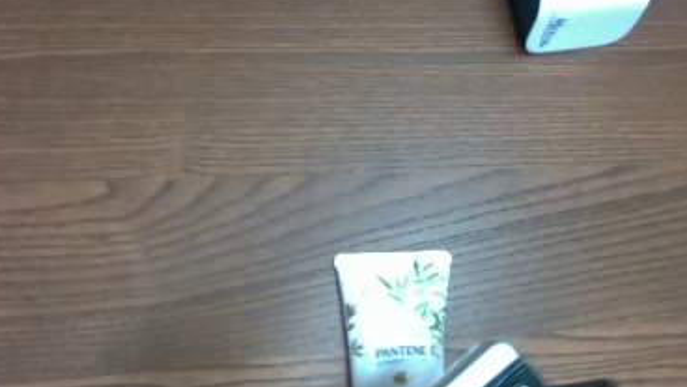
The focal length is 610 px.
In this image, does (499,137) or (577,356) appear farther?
(499,137)

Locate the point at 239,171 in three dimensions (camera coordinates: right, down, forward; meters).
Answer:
(-0.067, -0.014, 0.418)

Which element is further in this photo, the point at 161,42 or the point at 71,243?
the point at 161,42

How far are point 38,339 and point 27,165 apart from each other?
0.109 m

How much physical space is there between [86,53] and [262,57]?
0.113 metres

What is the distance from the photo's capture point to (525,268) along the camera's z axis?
1.354 ft

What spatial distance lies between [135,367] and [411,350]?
0.560 feet

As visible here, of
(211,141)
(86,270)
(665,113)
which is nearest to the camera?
(86,270)

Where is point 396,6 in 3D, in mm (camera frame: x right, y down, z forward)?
(41, -138, 457)

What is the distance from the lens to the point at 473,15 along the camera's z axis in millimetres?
460

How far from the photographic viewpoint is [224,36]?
17.39 inches

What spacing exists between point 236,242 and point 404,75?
0.548 ft

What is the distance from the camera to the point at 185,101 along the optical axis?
428 millimetres

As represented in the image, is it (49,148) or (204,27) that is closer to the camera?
(49,148)

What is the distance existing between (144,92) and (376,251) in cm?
18.6

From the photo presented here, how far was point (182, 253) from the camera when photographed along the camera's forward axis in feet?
1.319

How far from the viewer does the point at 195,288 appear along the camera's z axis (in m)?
0.397

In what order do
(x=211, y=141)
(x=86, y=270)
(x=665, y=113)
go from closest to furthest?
1. (x=86, y=270)
2. (x=211, y=141)
3. (x=665, y=113)

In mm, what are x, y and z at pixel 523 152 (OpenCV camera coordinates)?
(132, -30, 435)

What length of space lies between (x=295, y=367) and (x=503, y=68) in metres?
0.261

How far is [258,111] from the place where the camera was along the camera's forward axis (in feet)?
1.410

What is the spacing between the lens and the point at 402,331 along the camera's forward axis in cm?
39.4

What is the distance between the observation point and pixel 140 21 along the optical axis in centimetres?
44.1
